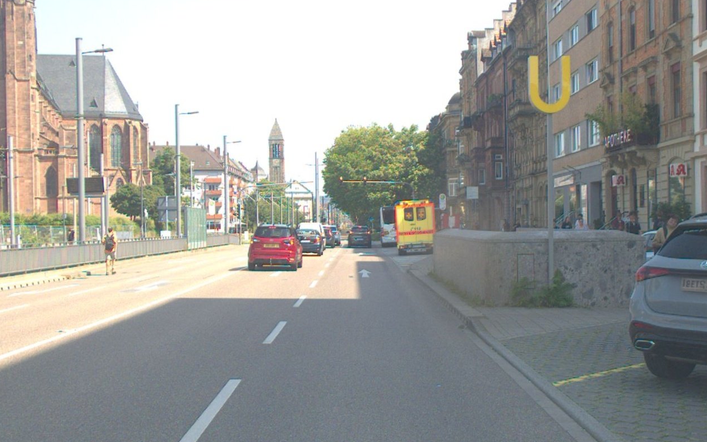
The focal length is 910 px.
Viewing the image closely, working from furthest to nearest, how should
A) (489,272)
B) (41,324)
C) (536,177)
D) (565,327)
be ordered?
(536,177), (489,272), (41,324), (565,327)

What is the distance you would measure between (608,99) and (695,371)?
40561mm

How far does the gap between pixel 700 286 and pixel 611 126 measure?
3791cm

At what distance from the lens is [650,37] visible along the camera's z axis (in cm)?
4172

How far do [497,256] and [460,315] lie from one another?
1526 millimetres

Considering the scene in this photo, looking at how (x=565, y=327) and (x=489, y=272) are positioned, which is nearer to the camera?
(x=565, y=327)

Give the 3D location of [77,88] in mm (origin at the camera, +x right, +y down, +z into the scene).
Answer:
(-11096, -5058, 36631)

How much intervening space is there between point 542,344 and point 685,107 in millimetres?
27977

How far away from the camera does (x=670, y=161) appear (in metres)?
38.6

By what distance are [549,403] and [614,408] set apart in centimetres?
61

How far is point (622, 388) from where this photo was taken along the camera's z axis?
855 centimetres

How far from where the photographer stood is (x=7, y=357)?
10.8 meters

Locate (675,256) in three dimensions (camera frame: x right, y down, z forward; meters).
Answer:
(3.01, 0.31, 8.42)

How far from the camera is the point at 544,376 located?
922 centimetres

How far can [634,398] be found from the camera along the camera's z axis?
26.3 ft

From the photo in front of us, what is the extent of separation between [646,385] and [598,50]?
144 feet

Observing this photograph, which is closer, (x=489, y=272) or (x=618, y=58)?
(x=489, y=272)

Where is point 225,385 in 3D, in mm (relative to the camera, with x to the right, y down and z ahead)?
(-1232, 1512, 8727)

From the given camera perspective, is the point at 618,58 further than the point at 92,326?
Yes

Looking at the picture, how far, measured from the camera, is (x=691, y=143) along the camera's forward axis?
3632 cm

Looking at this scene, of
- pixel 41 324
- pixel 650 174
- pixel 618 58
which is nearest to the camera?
pixel 41 324

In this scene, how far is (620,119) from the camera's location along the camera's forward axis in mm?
40687

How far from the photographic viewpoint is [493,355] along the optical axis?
433 inches
